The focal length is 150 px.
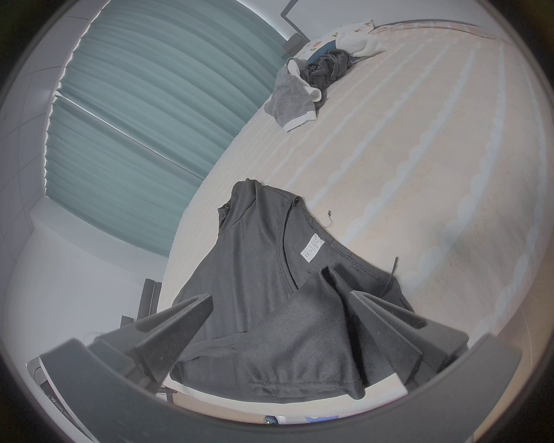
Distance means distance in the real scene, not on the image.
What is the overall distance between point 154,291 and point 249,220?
2.442 m

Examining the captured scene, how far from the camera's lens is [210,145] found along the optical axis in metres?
1.372

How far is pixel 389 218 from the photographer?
12.6cm

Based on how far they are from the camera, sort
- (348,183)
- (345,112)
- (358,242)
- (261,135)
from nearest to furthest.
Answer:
(358,242), (348,183), (345,112), (261,135)

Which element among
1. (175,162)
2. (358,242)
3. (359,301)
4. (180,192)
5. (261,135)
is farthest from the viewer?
(180,192)

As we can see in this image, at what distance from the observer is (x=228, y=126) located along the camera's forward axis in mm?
1304

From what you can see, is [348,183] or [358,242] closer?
[358,242]

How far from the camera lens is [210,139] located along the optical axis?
4.371 ft

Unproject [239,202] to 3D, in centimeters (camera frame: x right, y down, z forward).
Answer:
(-9.2, -4.6, 36.4)

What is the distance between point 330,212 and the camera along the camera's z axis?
0.182 meters

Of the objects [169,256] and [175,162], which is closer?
[169,256]

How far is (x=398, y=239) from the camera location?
4.47 inches

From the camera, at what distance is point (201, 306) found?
3.03 inches

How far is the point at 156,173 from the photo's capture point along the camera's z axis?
1.347m

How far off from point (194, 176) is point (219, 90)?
94.9 centimetres

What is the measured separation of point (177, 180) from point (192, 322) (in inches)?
73.71

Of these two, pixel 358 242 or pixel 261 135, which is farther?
pixel 261 135

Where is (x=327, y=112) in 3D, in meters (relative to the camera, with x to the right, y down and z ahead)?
(0.116, -0.252, 0.290)

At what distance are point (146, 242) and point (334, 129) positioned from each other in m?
2.725

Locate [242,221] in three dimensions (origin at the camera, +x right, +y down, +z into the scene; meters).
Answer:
(-0.076, 0.000, 0.330)

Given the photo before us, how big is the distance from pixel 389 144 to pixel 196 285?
52.0cm

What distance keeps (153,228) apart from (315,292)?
2.453 meters

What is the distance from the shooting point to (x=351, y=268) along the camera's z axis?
13.3 cm
